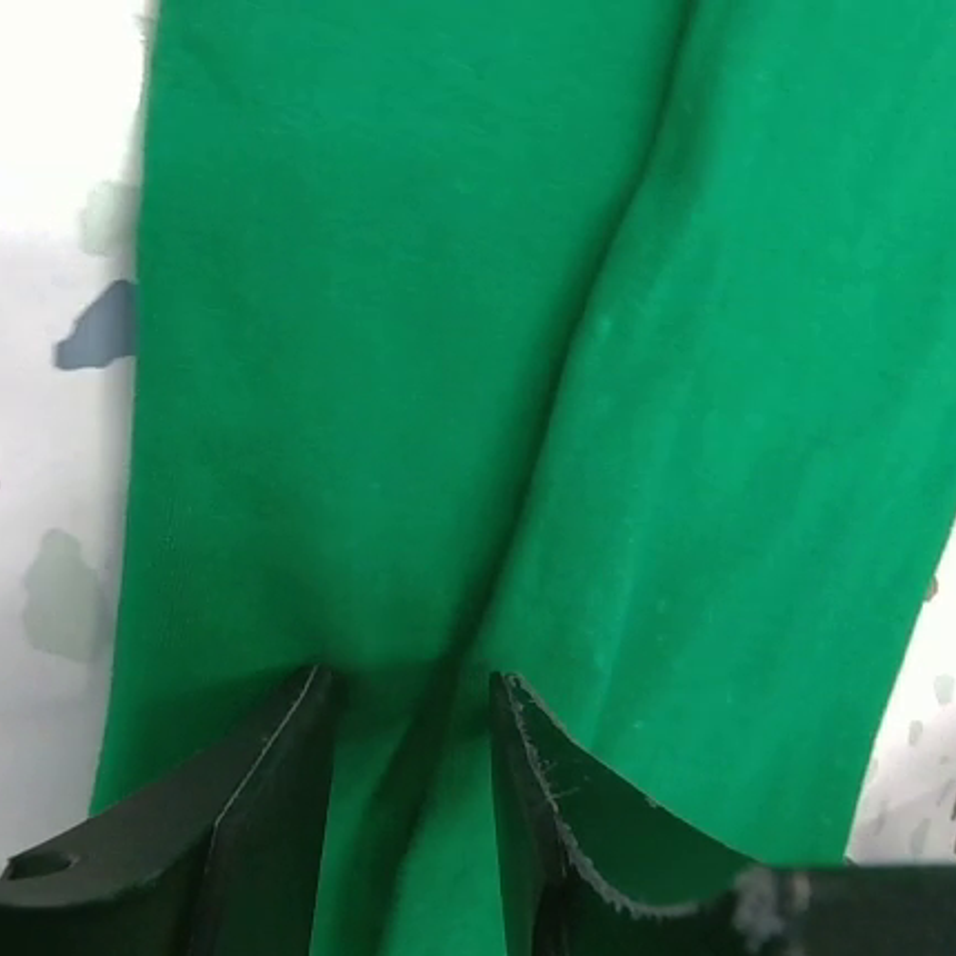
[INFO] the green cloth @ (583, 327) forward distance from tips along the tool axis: 0.051 m.
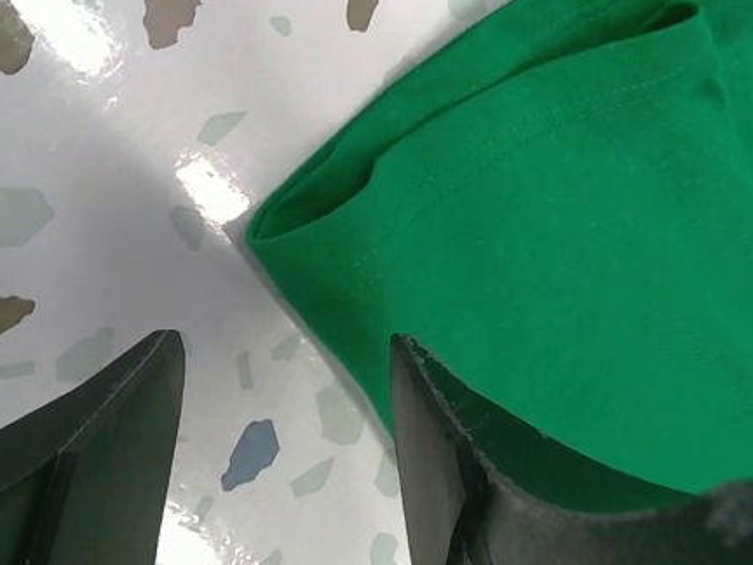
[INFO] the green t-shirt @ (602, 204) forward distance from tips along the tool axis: 0.067 m.
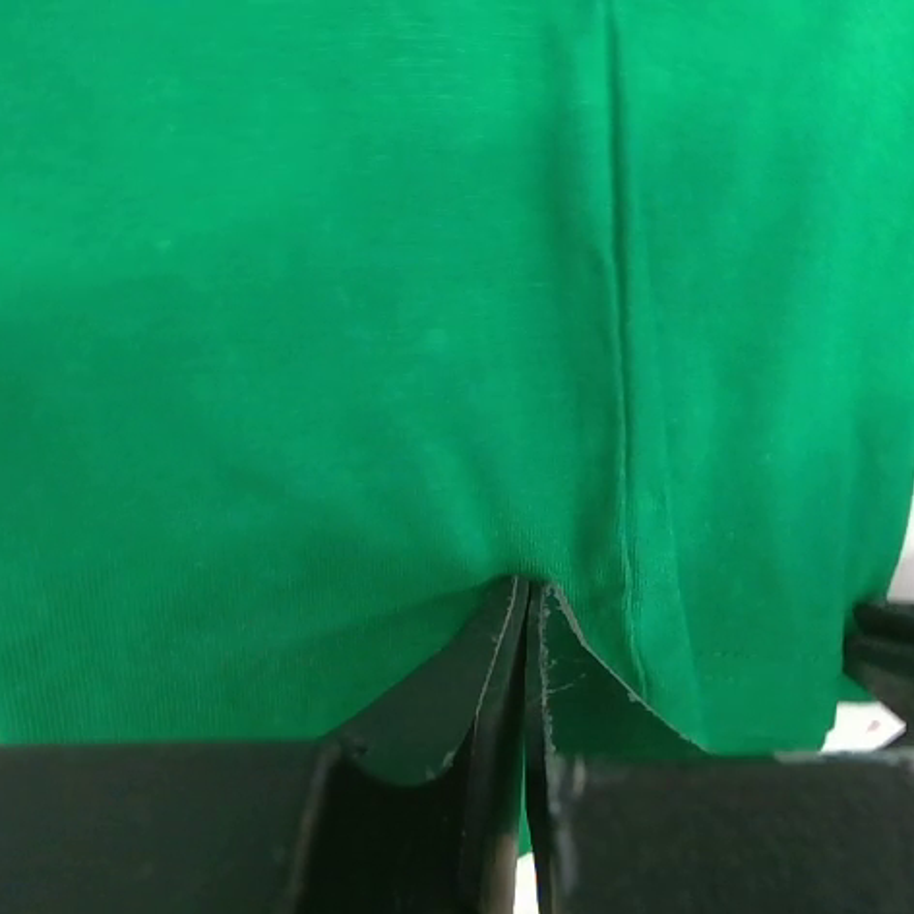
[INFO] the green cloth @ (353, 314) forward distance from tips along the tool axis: 0.023 m.
